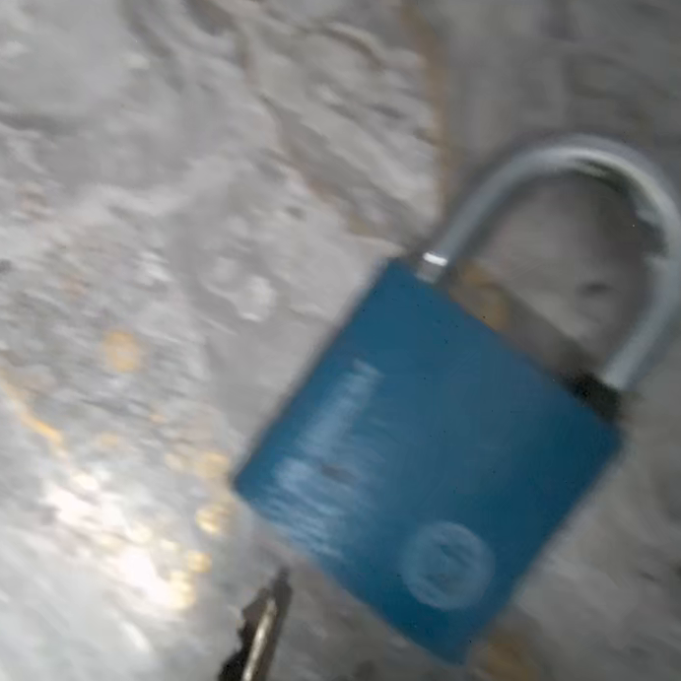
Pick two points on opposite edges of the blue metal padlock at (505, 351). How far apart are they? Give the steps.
Real span ≈ 6.4 cm
Edges: (338, 580), (647, 160)
Span in the image = sqrt((647 - 338)^2 + (580 - 160)^2) = 521 px
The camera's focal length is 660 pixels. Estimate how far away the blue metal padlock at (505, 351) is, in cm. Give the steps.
Depth = focal length * real span / span in the image = 660 * 6.4 / 521 = 8.1 cm
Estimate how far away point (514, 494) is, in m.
0.080
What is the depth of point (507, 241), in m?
0.091
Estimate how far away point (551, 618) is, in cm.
9.4
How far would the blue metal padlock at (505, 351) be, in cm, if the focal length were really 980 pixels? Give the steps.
Depth = focal length * real span / span in the image = 980 * 6.4 / 521 = 12.0 cm
